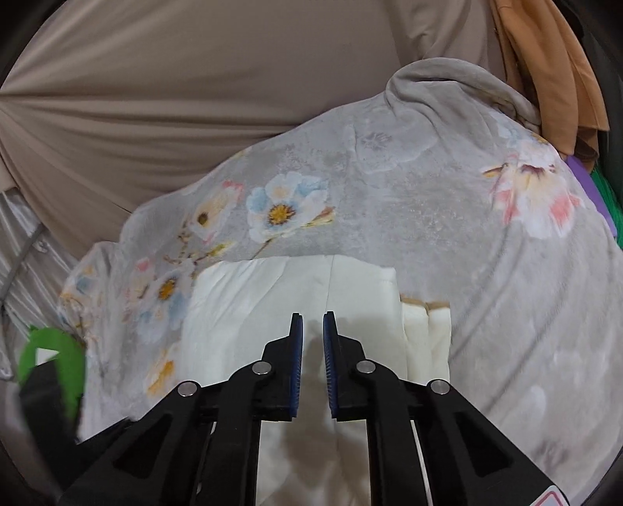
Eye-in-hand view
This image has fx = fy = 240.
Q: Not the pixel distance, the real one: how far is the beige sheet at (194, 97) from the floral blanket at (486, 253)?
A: Looks like 25.5 inches.
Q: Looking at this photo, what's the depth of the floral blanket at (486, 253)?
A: Roughly 9.5 inches from the viewpoint.
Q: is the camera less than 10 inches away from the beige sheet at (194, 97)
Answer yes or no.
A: no
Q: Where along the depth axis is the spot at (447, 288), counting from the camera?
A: Somewhere near 9.7 inches.
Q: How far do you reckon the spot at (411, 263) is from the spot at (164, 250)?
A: Estimated: 23.5 inches.
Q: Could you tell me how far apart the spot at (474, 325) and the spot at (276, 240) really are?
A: Straight line: 12.8 inches.
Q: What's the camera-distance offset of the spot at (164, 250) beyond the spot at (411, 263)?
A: It's 11.0 inches farther away.
